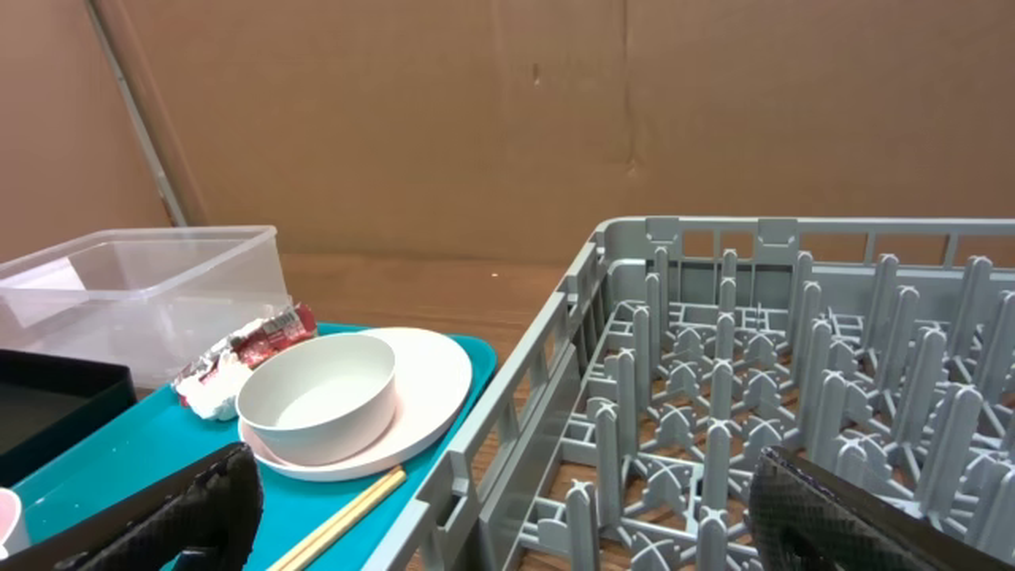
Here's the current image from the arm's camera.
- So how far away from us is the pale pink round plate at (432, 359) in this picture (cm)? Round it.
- 46 centimetres
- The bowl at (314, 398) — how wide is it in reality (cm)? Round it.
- 11 centimetres
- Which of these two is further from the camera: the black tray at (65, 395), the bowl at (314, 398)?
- the black tray
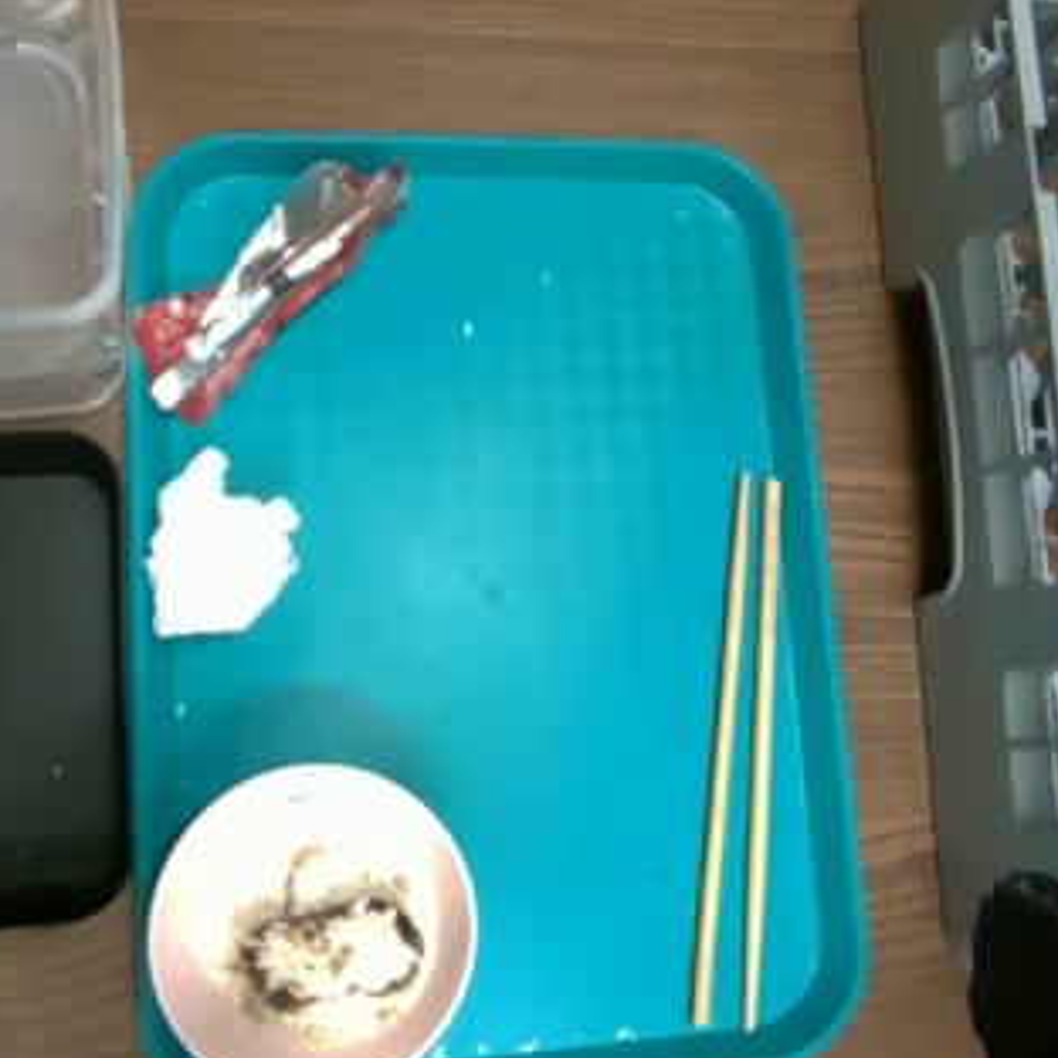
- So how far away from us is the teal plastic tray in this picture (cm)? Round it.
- 50 centimetres
